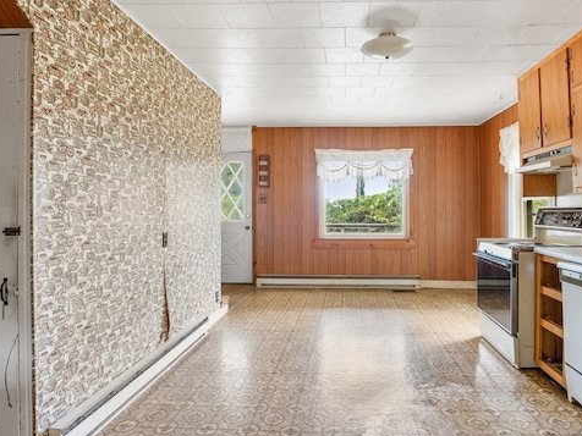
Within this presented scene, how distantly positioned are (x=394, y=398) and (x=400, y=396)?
0.05 meters

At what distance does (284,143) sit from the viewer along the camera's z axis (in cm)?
576

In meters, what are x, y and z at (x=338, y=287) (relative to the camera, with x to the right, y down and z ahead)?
(0.73, 1.04, 5.62)

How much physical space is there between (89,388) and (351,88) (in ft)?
10.6

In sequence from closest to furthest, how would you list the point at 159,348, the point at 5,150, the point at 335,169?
the point at 5,150, the point at 159,348, the point at 335,169

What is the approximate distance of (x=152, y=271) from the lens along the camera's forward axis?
278 cm

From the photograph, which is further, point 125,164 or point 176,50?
point 176,50

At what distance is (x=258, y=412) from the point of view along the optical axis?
7.49ft

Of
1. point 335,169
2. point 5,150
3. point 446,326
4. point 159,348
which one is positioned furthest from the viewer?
point 335,169

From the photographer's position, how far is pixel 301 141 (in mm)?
5716

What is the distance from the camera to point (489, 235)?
496cm

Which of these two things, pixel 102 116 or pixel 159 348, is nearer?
pixel 102 116

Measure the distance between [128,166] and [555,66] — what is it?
3.23 metres

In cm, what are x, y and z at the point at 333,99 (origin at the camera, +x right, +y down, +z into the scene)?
(49, -135, 416)

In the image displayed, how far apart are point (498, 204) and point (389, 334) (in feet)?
7.92

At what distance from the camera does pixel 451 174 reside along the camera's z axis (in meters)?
5.40

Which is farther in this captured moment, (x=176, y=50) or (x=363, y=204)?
(x=363, y=204)

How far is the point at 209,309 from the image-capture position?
3933 millimetres

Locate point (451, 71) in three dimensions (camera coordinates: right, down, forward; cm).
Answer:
(145, -132, 318)

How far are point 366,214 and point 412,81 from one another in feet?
8.55

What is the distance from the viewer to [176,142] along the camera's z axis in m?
3.17

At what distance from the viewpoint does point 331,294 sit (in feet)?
17.2

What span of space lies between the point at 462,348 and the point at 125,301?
2.65 metres
